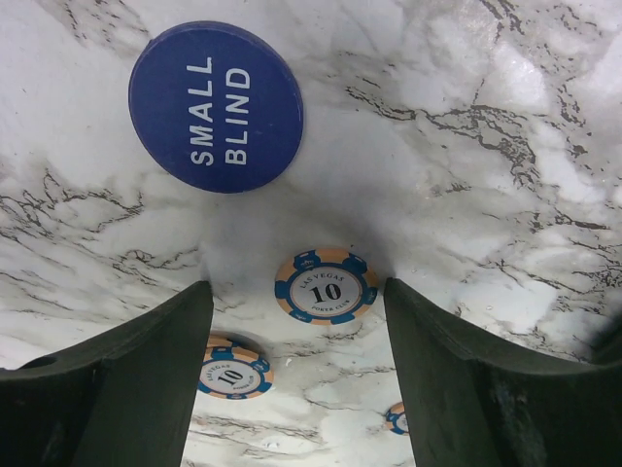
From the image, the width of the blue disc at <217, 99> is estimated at 48 millimeters.
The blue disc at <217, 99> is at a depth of 102 millimeters.
